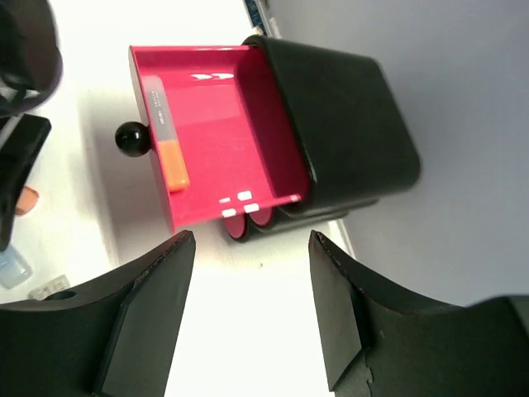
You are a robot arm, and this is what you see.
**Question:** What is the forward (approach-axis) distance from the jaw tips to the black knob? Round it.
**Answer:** 13 cm

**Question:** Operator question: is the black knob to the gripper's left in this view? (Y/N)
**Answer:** Y

